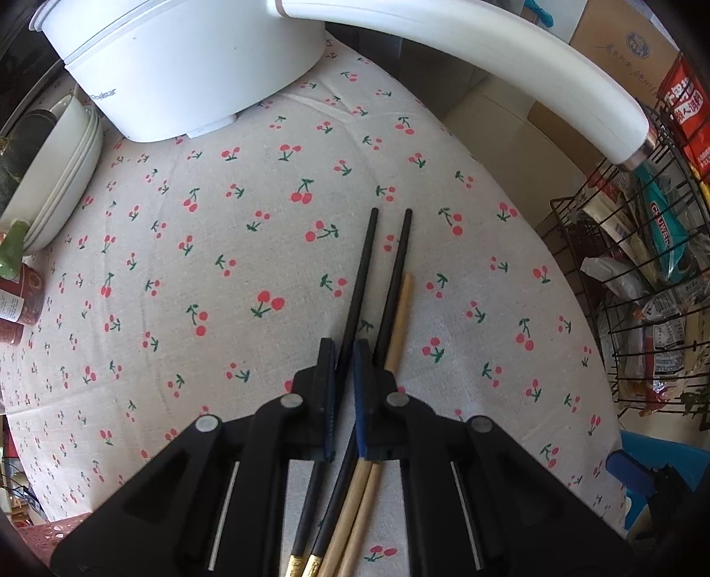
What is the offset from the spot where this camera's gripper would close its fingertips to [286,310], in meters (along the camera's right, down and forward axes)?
(-0.027, -0.020, 0.001)

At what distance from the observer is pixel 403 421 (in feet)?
0.227

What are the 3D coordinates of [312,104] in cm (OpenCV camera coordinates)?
(-2.2, -12.9, 17.2)

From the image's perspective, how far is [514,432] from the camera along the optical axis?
0.106 m

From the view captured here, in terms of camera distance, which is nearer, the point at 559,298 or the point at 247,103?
the point at 559,298

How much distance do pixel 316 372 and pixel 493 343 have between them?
0.091 m

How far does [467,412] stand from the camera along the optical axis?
0.113 meters

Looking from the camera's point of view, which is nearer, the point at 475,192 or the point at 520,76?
the point at 520,76

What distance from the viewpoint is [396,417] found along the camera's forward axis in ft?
0.235

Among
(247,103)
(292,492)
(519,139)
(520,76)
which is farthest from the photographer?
(519,139)

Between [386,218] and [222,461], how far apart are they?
0.436 feet

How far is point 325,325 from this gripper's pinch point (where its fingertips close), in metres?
0.015

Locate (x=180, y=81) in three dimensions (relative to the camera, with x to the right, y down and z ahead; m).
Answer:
(-0.100, -0.123, 0.112)

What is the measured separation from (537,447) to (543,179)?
27.30 inches

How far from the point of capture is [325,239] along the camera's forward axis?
14.1 cm

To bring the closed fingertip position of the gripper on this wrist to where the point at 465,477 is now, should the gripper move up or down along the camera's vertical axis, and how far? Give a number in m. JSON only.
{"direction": "down", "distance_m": 0.019}

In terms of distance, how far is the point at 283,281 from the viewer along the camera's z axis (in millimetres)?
136

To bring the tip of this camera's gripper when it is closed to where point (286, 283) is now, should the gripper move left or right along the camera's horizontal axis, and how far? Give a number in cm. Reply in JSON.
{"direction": "left", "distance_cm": 2.8}

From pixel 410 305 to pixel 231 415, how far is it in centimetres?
10.5

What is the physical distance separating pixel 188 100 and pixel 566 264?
0.412 m

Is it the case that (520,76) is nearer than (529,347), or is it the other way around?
(520,76)

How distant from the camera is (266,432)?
0.211 feet

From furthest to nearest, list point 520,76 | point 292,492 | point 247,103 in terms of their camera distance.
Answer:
point 247,103 → point 292,492 → point 520,76

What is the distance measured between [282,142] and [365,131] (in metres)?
0.056

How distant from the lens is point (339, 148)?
15.9 centimetres

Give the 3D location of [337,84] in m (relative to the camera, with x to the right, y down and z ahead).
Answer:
(-0.004, -0.157, 0.180)

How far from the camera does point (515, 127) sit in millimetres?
581
